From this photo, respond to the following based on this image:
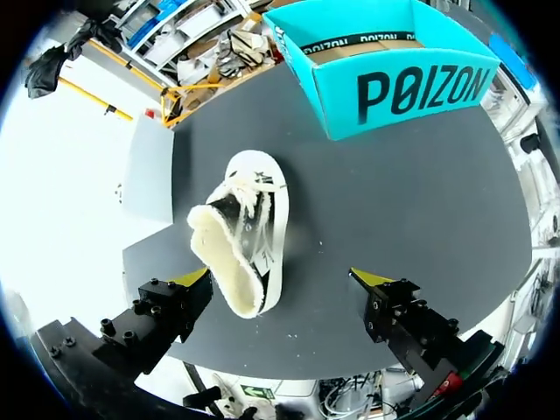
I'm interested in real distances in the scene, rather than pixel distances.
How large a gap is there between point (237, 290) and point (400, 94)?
37.1cm

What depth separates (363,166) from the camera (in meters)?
0.26

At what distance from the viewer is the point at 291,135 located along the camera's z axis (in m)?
0.31

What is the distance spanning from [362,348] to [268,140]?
1.301 feet

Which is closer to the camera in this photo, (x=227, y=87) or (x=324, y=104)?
(x=324, y=104)

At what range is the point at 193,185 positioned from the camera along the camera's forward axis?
38.2 cm

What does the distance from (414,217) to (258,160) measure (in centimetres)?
24.6

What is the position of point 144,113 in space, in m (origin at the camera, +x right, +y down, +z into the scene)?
(-1.620, -1.122, 1.531)

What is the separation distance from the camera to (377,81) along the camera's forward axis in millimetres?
160

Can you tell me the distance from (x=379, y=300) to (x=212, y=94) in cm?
215.1

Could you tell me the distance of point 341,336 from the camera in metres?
0.22

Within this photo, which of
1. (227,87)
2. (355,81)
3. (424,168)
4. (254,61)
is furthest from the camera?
(227,87)

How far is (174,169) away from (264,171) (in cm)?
30.8

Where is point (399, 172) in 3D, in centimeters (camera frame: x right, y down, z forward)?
(17.9, -5.3, 23.6)

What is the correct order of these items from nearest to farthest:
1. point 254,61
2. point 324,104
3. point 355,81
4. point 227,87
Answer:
point 355,81 < point 324,104 < point 254,61 < point 227,87

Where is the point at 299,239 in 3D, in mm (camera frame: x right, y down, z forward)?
(28, 47, 276)

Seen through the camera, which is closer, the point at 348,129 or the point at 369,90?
the point at 369,90

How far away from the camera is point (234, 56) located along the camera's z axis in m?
1.14

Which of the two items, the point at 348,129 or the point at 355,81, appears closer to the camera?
the point at 355,81

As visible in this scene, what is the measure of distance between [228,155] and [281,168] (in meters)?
0.12

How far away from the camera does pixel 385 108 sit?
8.23 inches

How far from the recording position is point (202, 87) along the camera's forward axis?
152.5 centimetres

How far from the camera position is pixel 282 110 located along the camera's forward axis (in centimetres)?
33.1
